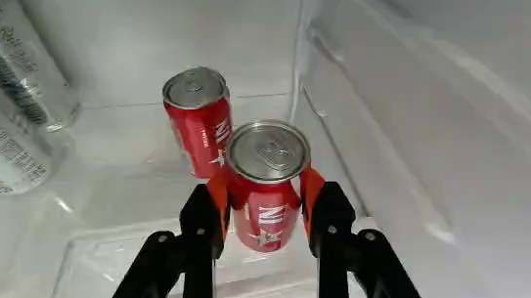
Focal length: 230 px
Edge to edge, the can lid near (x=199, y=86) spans 0.051 m.
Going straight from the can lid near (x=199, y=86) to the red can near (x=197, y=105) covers 0.021 m.
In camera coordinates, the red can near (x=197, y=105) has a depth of 0.182 m.
